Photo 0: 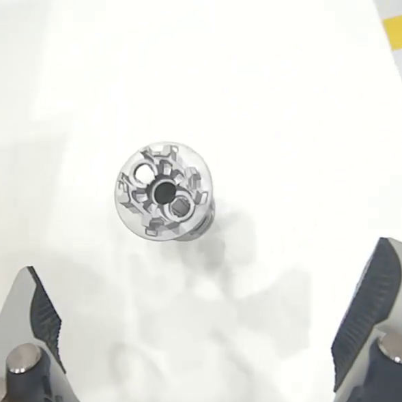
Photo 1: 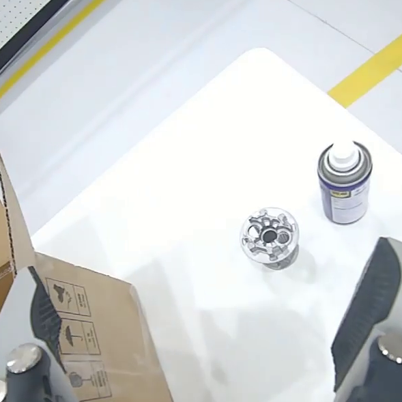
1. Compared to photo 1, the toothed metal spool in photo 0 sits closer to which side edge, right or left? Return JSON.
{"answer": "left"}
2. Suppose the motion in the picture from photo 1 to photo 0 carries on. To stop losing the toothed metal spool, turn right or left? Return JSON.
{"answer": "left"}
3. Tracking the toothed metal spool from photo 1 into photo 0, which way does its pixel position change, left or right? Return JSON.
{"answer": "left"}
